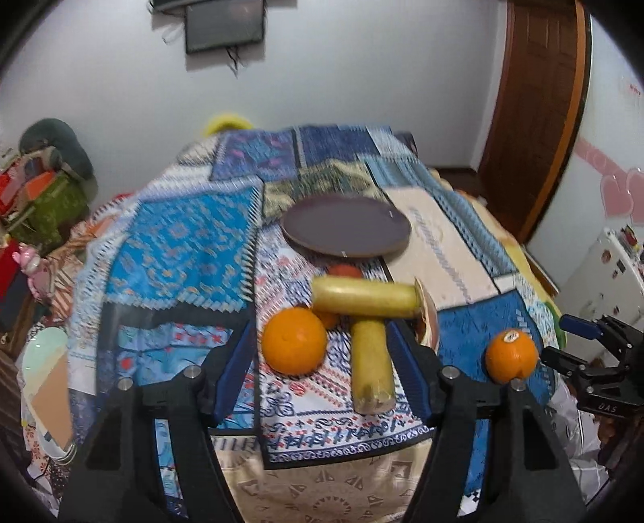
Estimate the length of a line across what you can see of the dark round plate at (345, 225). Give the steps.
True size: about 19.3 cm
Opposite edges: (280, 219), (411, 232)
Size in the image = sqrt((411 - 280)^2 + (232 - 219)^2) = 132 px
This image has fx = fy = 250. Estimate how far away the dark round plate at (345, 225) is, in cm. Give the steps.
Depth = focal length * true size / size in the image = 250 * 19.3 / 132 = 36.6 cm
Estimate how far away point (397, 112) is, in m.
1.39
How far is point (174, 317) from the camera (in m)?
0.23
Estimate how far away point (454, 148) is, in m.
1.76
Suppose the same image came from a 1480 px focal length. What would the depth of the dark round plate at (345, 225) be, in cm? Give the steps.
Depth = focal length * true size / size in the image = 1480 * 19.3 / 132 = 216.4 cm
